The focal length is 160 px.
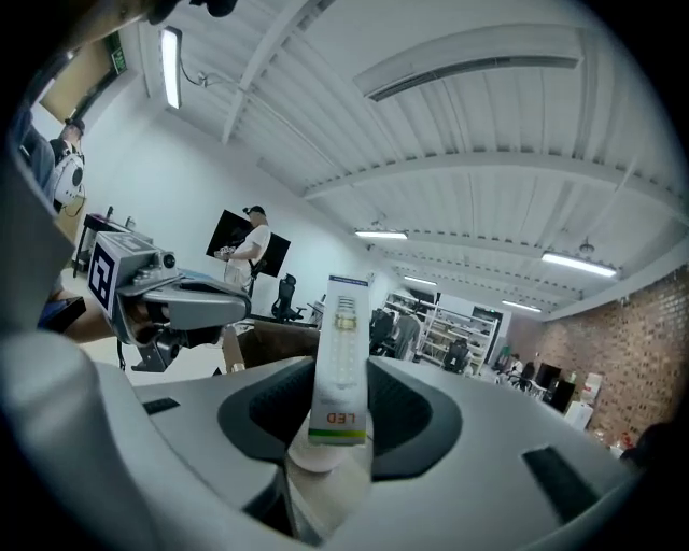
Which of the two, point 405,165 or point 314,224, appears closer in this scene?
point 405,165

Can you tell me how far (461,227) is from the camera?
220.8 centimetres

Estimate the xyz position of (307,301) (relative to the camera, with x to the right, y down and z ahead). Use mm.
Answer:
(-797, 606, 3438)

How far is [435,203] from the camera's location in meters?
2.006

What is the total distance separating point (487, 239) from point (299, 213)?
3331 millimetres

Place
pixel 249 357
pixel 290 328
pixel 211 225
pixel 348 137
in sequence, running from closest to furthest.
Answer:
pixel 249 357 → pixel 290 328 → pixel 348 137 → pixel 211 225

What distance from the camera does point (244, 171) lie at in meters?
2.126

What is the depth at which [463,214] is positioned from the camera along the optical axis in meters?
1.921

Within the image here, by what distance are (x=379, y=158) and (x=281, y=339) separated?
6.771 feet

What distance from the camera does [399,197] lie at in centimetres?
221.5

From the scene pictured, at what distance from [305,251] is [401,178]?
2.214 meters

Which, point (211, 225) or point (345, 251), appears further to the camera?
point (345, 251)

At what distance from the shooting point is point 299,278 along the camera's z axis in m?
3.215

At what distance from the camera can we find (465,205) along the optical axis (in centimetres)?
173.7

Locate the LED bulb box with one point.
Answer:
(342, 362)

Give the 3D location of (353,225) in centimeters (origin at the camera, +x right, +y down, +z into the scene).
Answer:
(23.7, -120.5, 390.7)

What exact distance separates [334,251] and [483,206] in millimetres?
2907

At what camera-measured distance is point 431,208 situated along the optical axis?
214.3cm
